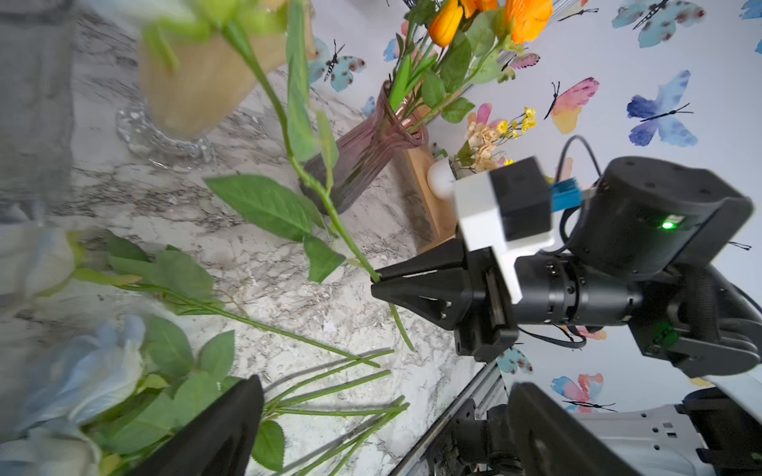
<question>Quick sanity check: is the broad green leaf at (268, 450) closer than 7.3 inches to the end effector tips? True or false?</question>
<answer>False</answer>
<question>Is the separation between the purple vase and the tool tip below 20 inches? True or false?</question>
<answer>True</answer>
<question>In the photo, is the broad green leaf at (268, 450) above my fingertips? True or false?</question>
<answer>False</answer>
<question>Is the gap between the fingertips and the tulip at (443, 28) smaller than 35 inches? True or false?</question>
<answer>True</answer>
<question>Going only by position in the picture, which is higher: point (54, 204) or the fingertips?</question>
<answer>Point (54, 204)</answer>
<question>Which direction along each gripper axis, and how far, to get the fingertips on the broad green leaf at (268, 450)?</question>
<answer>4.6 inches to the left; 8.2 inches down; 3.5 inches forward</answer>
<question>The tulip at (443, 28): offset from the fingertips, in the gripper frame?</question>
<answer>2.9 inches to the right; 6.3 inches up; 13.7 inches forward</answer>
